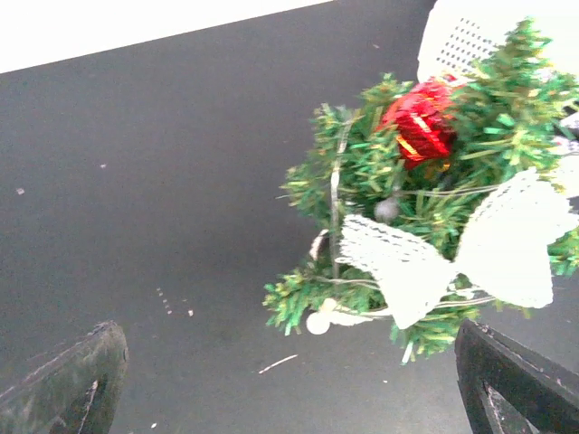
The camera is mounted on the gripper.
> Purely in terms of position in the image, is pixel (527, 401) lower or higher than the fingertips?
Lower
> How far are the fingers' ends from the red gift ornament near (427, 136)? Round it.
Roughly 6 in
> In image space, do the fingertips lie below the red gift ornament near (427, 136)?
Yes
